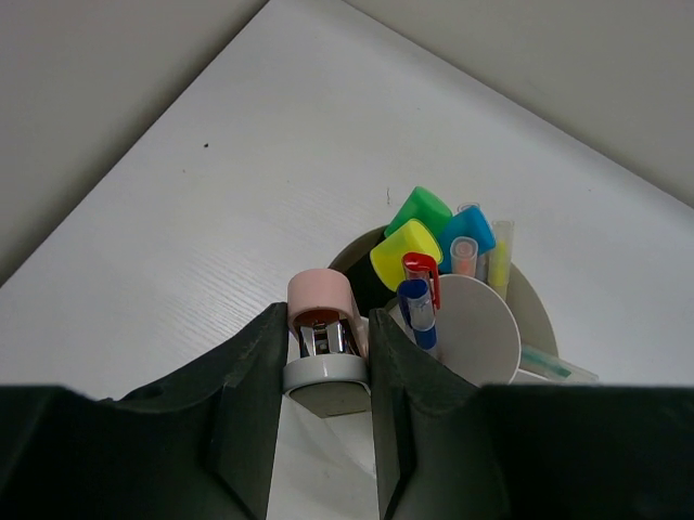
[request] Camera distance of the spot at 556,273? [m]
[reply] 0.378
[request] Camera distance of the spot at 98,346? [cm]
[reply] 26.6
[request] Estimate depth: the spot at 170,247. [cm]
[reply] 30.1
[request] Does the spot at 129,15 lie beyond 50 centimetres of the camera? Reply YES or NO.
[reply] NO
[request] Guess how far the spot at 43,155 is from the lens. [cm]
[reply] 25.7
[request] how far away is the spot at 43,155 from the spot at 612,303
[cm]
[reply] 45.7
